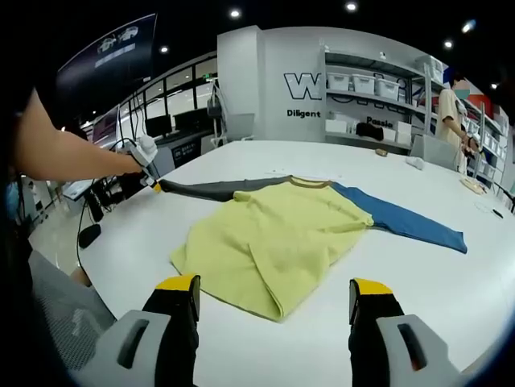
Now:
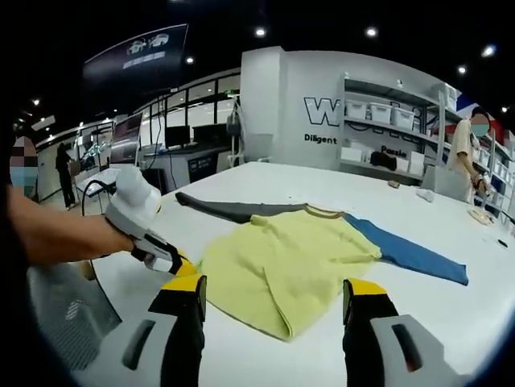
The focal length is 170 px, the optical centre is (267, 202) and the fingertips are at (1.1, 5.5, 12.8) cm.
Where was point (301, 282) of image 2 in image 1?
[289, 256]
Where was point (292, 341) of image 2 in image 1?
[284, 321]
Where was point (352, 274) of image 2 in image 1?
[342, 245]
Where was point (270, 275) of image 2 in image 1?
[256, 251]
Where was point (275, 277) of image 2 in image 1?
[261, 253]
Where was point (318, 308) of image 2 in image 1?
[308, 282]
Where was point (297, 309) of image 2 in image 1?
[286, 285]
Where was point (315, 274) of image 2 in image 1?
[303, 246]
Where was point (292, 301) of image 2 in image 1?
[281, 277]
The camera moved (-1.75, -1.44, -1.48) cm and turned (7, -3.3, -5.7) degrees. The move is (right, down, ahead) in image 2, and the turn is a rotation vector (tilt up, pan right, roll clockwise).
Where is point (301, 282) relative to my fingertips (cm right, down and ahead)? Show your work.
Same point in image 1: (289, 256)
Lens distortion: small
With the camera's turn undone = (289, 256) rotated by (-7, 3.3, 5.7) degrees = (293, 283)
Shift in x = 293 - 301 = -8 px, too small to triangulate
Depth: about 25.1 cm
Right of the camera: about 5.5 cm
Down from the camera: about 13.0 cm
From the fingertips = (right, down, depth) - fingertips = (5.5, 13.0, 25.1) - (1.1, 5.5, 12.8) = (4.4, 7.5, 12.3) cm
Between the fingers? no
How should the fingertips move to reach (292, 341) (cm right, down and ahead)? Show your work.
Same point in image 1: (284, 321)
Lens distortion: too large to triangulate
Depth: about 16.2 cm
Right of the camera: about 3.2 cm
Down from the camera: about 17.7 cm
From the fingertips = (right, down, depth) - fingertips = (3.2, 17.7, 16.2) - (1.1, 5.5, 12.8) = (2.1, 12.2, 3.4) cm
Between the fingers? no
